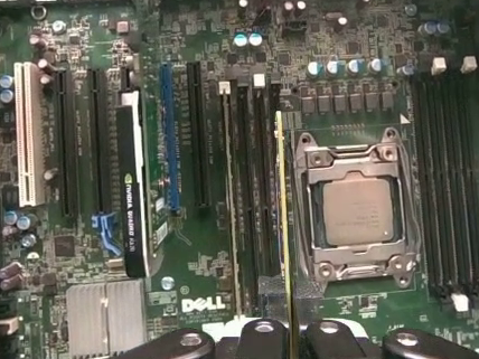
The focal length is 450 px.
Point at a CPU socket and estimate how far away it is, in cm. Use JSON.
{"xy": [357, 225], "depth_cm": 27.6}
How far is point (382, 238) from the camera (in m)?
0.277
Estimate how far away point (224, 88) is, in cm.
25.4
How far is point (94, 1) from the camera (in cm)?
27.8
